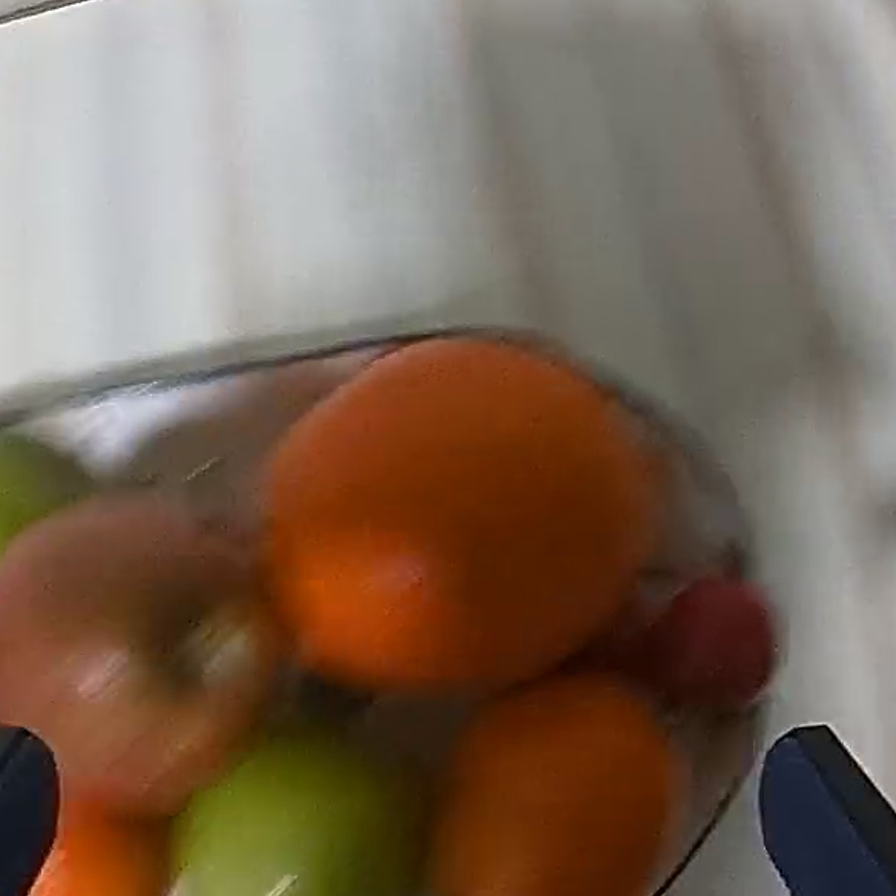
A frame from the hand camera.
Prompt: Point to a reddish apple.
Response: (115, 640)

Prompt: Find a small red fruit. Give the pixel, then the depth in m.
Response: (721, 640), 0.194 m

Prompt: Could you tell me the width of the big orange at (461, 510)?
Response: 0.083 m

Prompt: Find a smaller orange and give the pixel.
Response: (560, 809)

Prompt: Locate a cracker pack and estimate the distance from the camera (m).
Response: not in this picture

